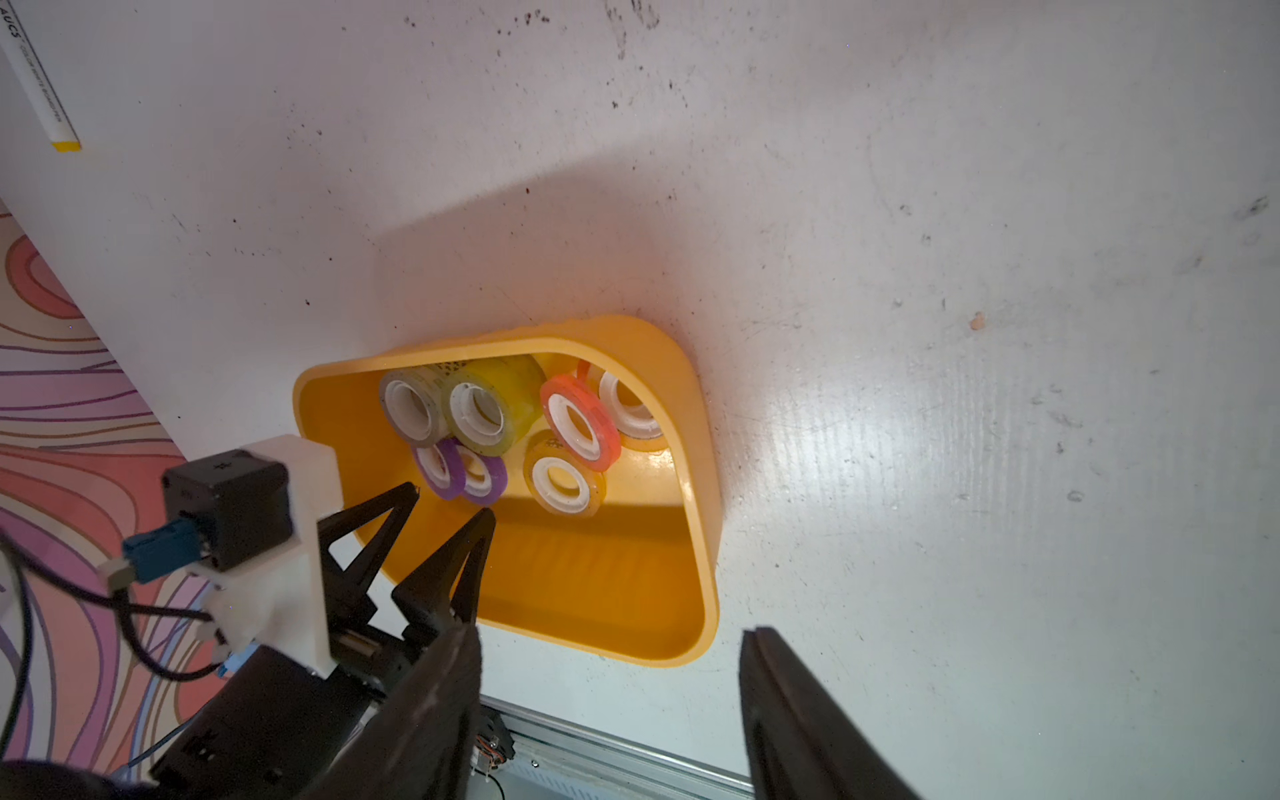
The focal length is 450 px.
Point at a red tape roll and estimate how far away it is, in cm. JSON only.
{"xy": [567, 395], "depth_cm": 22.6}
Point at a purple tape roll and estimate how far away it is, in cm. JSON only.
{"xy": [442, 468], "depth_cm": 29.7}
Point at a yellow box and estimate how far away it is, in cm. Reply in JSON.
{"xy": [602, 585], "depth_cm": 26.9}
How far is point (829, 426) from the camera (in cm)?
20.2
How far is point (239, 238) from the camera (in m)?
0.33
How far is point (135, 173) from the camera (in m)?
0.34
